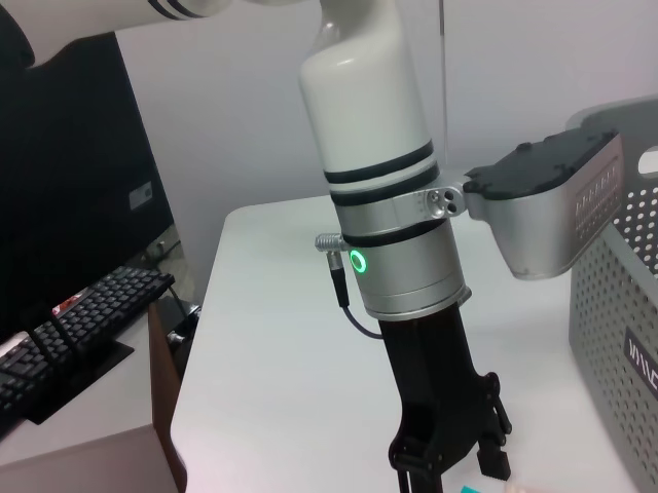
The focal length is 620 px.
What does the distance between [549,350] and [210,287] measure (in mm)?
359

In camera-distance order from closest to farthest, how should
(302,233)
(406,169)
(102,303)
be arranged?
1. (406,169)
2. (302,233)
3. (102,303)

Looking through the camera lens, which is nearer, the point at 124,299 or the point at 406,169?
the point at 406,169

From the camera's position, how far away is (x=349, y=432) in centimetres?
47.8

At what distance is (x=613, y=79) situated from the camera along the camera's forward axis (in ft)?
2.65

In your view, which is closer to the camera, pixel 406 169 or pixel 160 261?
pixel 406 169

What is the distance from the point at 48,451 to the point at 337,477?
0.50 m

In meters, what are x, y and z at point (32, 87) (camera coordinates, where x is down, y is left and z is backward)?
(-0.199, 0.370, -0.768)

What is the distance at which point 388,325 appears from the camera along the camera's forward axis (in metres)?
0.34

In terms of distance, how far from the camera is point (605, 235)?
37.7 centimetres

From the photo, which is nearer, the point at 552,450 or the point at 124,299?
the point at 552,450

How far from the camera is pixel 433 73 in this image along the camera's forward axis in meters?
0.82

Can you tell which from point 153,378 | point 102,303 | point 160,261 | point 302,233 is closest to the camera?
point 302,233

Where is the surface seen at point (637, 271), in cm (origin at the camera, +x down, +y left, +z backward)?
(1.2, -16.5, -34.3)

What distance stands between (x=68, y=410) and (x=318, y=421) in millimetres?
497

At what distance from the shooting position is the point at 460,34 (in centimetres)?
79.1

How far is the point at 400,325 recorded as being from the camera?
331mm

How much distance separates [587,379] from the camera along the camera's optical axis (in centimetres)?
47.4

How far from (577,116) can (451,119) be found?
0.42 meters

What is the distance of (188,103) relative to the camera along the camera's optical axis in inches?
33.25

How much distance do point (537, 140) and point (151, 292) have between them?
0.65 metres

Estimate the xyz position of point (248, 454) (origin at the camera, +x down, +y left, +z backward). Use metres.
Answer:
(0.156, 0.066, -0.477)
